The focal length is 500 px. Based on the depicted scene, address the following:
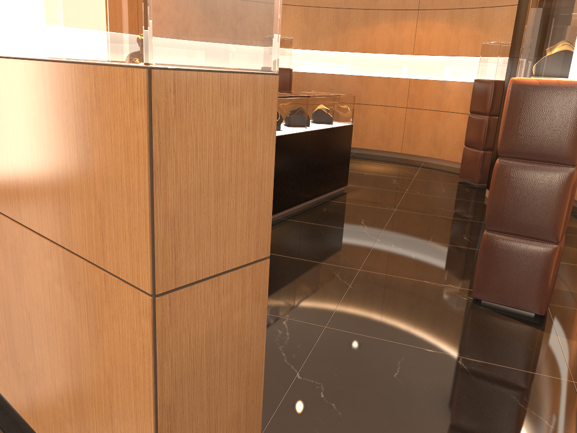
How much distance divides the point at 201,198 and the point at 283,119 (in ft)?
12.4

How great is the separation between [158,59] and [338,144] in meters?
5.18

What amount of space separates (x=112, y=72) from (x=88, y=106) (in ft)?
0.46

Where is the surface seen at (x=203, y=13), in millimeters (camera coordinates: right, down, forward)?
(-188, -447, 1099)

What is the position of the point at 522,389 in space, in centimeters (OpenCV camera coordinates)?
(117, 86, 250)

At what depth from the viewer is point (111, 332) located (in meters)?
1.33

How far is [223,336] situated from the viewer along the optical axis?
1386 millimetres

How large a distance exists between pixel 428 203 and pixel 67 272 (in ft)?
17.2

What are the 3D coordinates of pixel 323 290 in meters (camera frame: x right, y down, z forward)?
(0.25, 0.52, 3.49)

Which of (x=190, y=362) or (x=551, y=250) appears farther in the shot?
(x=551, y=250)

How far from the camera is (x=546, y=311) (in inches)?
128

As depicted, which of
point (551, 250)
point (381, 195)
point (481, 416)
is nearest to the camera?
point (481, 416)

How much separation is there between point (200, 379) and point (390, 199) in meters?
5.13

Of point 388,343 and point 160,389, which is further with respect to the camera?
point 388,343

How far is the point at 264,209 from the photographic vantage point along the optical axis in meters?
1.39

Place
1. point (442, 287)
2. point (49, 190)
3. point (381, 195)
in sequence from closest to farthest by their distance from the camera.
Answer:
point (49, 190) → point (442, 287) → point (381, 195)

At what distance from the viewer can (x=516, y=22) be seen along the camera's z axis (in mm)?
6024

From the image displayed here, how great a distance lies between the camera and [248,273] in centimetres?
140

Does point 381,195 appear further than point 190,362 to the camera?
Yes

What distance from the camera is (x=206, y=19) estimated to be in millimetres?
1109

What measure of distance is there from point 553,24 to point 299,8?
6871 mm

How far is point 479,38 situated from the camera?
8062 mm

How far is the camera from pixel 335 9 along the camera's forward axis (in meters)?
9.08
